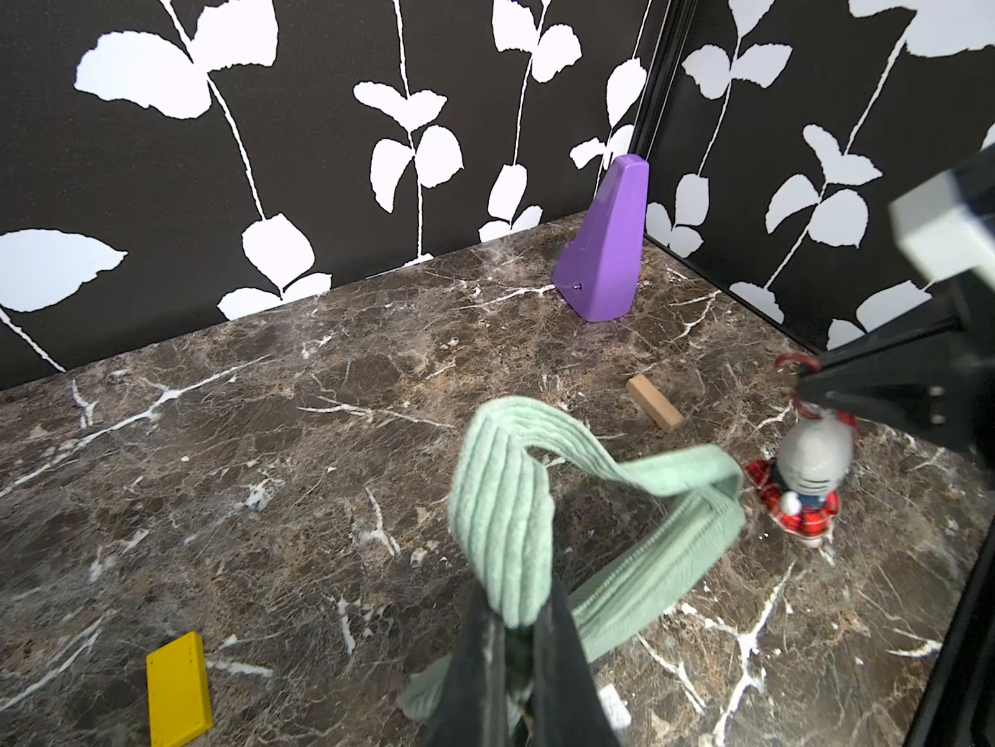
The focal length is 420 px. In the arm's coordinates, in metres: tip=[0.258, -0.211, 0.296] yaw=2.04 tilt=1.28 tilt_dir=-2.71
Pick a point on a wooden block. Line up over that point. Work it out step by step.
Wooden block: pixel (665, 416)
Where the gripper would land: (521, 599)
Error right in the image: about 0.206 m
Error up in the image: about 0.280 m
Image right, in the arm's axes = (cos(yaw), sin(yaw)) = (cos(2.04), sin(2.04)) = (-0.452, 0.892)
Image up, in the arm's axes = (-sin(yaw), cos(yaw)) = (-0.892, -0.452)
Move = error right * image right + error up * image up = 0.206 * (-0.452, 0.892) + 0.280 * (-0.892, -0.452) = (-0.343, 0.057) m
Target = tip + move = (0.258, -0.211) + (-0.343, 0.057) = (-0.085, -0.154) m
Length of the move = sqrt((-0.343)^2 + 0.057^2) = 0.348 m
Already lined up (within 0.02 m)? 0.348 >= 0.02, so no
